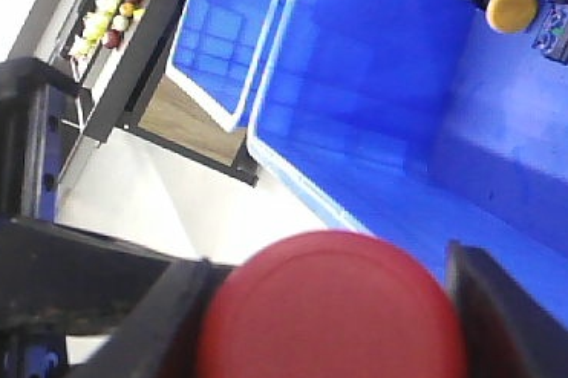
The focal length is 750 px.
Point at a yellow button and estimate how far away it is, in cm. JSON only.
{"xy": [512, 8], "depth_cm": 53.0}
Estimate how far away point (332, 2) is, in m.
0.573
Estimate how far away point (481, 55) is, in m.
0.584
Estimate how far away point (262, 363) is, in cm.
8.7
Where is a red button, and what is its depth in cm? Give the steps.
Position in the image: (331, 351)
Opposite edges: (198, 360), (464, 360)
Span in the image = 464 - 198 = 266 px
Actual span ≈ 3.2 cm
Distance from the camera = focal length * actual span / span in the image = 750 * 3.2 / 266 = 9.0 cm
